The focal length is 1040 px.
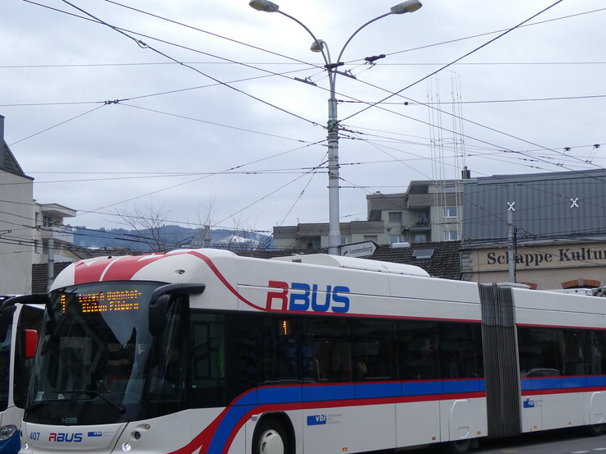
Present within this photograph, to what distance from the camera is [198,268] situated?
532 inches

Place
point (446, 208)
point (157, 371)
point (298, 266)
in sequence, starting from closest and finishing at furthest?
point (157, 371) < point (298, 266) < point (446, 208)

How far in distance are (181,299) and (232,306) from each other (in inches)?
36.2

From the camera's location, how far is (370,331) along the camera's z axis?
53.9ft

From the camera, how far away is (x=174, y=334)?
1299cm

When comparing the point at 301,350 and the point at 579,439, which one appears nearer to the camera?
the point at 301,350

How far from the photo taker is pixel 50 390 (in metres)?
13.2

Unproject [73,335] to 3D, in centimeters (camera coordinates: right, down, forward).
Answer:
(-294, 139, 1329)

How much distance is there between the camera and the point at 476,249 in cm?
4756

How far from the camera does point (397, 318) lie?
1706 centimetres

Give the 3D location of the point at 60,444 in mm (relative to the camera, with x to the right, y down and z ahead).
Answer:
(-3012, 2706, 12893)

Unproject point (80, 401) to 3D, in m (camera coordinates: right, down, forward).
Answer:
(-2.76, 2.17, 12.90)

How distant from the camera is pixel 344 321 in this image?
1586 centimetres

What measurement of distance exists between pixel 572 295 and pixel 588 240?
2477 cm

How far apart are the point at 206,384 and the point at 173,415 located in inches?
27.5

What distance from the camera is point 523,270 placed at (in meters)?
47.4

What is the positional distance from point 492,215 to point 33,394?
37997 millimetres

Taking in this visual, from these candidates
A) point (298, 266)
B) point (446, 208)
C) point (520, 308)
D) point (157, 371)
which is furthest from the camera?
point (446, 208)

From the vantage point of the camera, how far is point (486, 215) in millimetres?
49224

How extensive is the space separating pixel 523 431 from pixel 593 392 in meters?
3.23

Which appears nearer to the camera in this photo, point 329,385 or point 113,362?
point 113,362

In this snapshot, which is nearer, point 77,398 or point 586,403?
point 77,398

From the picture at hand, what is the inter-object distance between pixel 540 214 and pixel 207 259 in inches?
1473
